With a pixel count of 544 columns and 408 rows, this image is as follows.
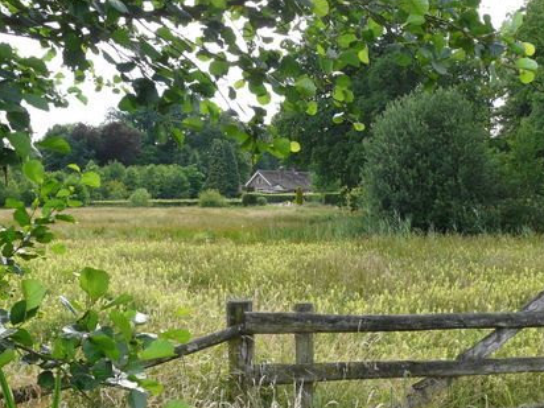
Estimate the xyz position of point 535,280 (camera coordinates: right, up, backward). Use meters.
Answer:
(3.79, -1.10, -8.71)

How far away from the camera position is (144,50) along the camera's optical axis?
152 cm

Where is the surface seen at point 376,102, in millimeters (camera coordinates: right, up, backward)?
(4867, 4704, -28498)

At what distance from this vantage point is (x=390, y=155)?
1988 cm

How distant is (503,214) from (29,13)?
19.3m

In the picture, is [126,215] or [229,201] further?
[229,201]

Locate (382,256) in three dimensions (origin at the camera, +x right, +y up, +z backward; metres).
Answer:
(2.16, -1.03, -12.06)

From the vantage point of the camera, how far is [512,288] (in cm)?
800

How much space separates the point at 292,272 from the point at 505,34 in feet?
27.4

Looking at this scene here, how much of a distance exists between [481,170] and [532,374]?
15.1 m

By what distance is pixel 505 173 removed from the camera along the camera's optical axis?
19780 mm

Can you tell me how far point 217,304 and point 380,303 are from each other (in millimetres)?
1893

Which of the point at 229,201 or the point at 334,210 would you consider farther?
the point at 229,201

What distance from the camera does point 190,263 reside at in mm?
11656

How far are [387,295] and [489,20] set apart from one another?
19.6ft

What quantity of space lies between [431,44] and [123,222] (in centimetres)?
2403

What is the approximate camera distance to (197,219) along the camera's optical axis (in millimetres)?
26090

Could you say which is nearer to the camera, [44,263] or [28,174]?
[28,174]

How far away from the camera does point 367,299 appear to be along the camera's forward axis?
8289mm

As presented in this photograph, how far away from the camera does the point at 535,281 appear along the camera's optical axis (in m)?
8.61

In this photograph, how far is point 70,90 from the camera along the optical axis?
7.80 ft

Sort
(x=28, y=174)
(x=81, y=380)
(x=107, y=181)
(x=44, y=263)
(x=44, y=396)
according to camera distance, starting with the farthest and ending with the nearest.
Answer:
1. (x=107, y=181)
2. (x=44, y=263)
3. (x=44, y=396)
4. (x=28, y=174)
5. (x=81, y=380)

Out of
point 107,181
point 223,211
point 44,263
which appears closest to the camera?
point 44,263
